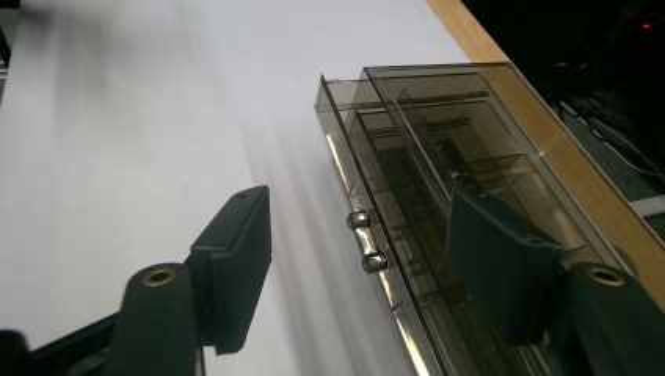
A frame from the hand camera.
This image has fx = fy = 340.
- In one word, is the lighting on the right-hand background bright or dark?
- Dark
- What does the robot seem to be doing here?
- It seems to be reaching for a see-through plastic drawer unit.
- Guess how far the spot at <345, 141> is from the lens. Measure in cm.
- 21.8 cm
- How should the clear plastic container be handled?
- Gently, without squeezing too hard
